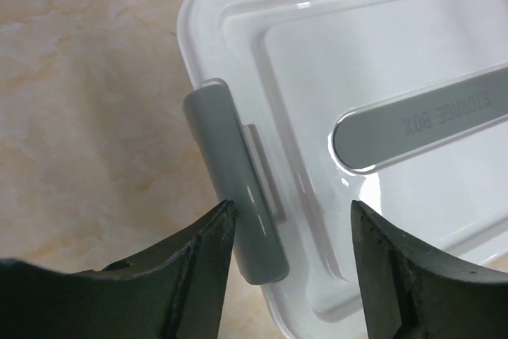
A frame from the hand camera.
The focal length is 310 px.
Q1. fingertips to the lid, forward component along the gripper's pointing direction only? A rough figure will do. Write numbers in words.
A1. Three inches

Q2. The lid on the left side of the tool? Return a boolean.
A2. False

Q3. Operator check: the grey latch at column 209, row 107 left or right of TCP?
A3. Left

